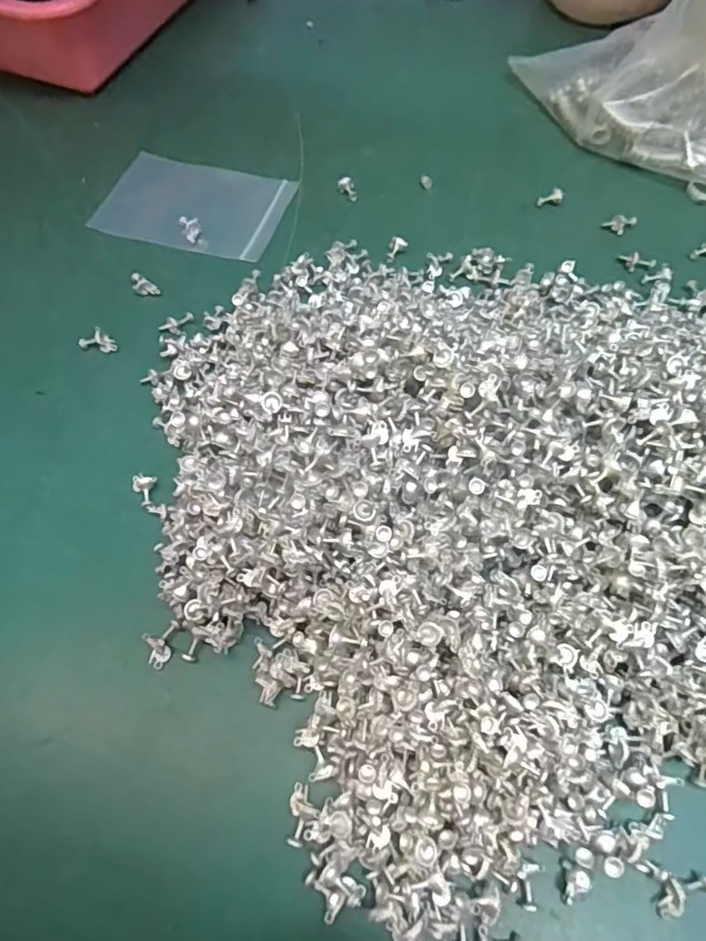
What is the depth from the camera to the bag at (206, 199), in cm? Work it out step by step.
Edge pixels: (86, 225), (297, 184)
Physical size across the line of sight ≈ 14.3 cm
Apparent size = √((297 − 86)² + (225 − 184)²) = 215 px
Focal length ≈ 590 px
Depth = focal length × physical size / apparent size = 590 × 14.3 / 215 = 39.2 cm
